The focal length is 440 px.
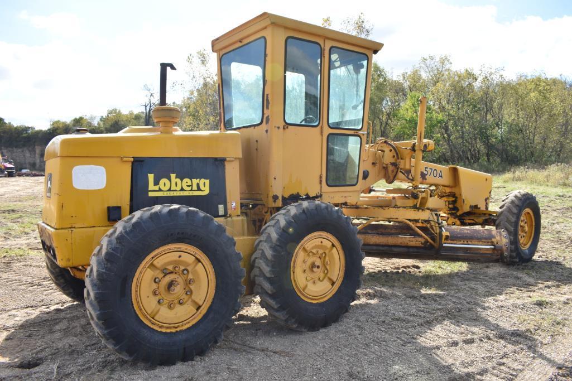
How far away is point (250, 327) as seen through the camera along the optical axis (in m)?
4.00

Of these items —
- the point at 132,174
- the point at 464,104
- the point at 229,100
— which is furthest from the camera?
the point at 464,104

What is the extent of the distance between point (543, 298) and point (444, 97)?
96.2 ft

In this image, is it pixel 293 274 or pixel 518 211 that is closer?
pixel 293 274

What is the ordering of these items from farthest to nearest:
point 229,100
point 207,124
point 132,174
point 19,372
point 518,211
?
1. point 207,124
2. point 518,211
3. point 229,100
4. point 132,174
5. point 19,372

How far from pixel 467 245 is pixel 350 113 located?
2658mm

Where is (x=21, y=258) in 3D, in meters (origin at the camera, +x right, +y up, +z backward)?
(-3.96, -1.02, -6.57)

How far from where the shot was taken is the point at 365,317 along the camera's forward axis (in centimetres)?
426

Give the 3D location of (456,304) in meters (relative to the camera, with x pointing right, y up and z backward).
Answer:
(1.84, -1.23, -4.76)

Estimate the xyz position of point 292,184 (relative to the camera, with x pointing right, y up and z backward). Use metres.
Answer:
(0.06, 0.06, -4.50)

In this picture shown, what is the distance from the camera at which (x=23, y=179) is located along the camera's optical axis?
24.4 meters

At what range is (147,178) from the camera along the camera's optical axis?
3717mm

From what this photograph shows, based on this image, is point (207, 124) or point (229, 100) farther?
point (207, 124)

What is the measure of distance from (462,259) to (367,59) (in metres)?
3.01

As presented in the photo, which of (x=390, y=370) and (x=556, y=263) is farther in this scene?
(x=556, y=263)

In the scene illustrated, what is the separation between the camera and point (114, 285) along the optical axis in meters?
2.98

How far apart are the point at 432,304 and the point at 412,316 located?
0.51 m

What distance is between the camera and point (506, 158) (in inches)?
1199

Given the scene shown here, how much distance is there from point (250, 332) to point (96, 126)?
1597 inches

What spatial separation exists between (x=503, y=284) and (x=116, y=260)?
4.76m

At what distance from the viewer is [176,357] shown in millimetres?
3172

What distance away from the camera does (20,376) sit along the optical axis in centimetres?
296

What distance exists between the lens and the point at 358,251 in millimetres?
4258
